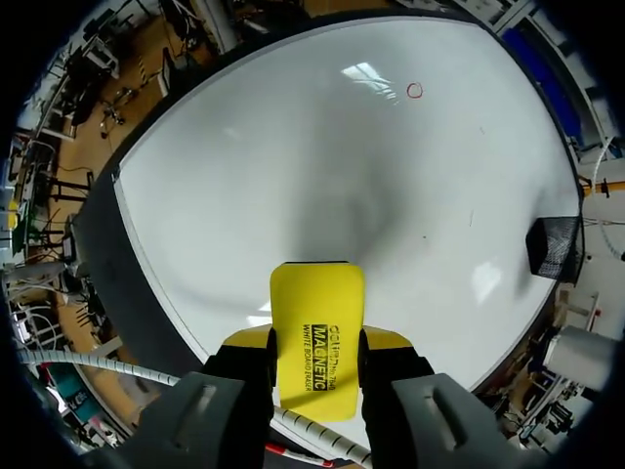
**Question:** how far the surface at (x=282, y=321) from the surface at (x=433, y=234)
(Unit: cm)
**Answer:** 16.6 cm

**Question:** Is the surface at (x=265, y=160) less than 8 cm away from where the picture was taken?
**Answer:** no

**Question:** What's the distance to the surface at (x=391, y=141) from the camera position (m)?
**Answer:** 0.178 m

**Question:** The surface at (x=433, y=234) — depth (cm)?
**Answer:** 18.3 cm

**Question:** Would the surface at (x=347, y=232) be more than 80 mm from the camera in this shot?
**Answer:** yes

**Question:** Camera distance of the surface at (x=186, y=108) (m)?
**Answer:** 0.172 m

